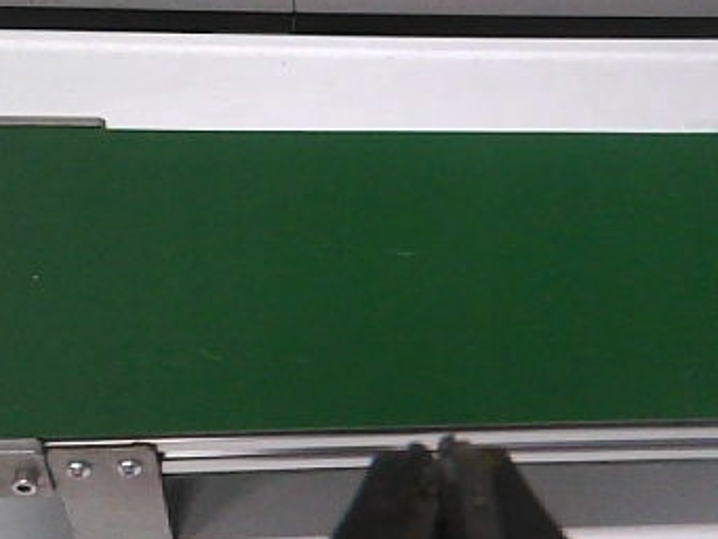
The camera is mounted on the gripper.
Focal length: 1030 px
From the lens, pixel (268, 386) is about 34.8cm away.
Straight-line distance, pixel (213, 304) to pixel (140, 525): 8.0cm.
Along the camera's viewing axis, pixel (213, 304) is 37.1cm out.
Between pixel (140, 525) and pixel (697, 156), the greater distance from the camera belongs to pixel (697, 156).
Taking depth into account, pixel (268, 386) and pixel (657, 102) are 31.7cm apart.
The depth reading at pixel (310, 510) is 39.4cm.
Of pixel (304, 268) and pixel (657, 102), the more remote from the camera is pixel (657, 102).
